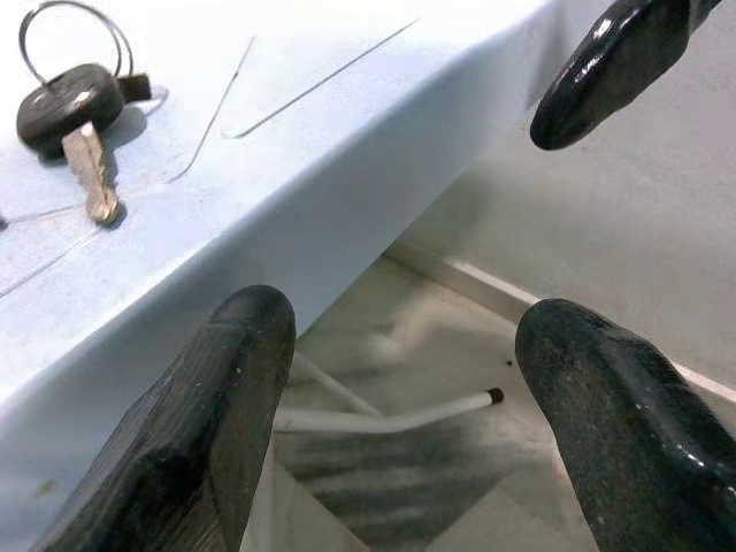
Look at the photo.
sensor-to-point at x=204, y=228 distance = 4.3in
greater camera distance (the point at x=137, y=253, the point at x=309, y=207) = The point at x=309, y=207
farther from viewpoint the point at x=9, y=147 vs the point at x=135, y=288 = The point at x=9, y=147
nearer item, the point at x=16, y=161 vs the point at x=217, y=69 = The point at x=16, y=161
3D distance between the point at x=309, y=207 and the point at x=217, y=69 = 3.3in
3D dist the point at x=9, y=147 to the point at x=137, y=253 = 3.4in
